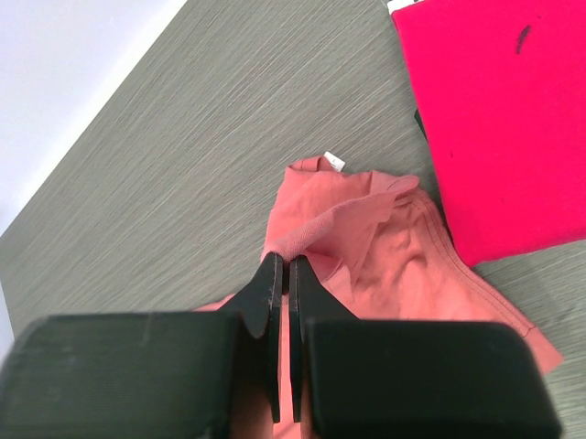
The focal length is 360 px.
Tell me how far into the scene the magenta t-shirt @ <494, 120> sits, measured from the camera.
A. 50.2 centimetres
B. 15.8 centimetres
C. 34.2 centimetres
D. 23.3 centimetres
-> D. 23.3 centimetres
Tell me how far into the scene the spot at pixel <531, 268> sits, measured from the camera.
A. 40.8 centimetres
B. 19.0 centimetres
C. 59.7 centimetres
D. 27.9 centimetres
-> D. 27.9 centimetres
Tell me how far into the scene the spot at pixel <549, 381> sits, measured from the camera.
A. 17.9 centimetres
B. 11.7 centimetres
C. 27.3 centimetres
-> C. 27.3 centimetres
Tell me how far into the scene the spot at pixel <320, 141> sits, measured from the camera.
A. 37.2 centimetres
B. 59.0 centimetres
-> A. 37.2 centimetres
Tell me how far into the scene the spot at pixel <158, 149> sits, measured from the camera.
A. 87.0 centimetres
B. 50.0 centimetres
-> B. 50.0 centimetres
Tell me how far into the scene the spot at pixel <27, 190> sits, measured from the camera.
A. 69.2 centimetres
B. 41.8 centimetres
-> A. 69.2 centimetres
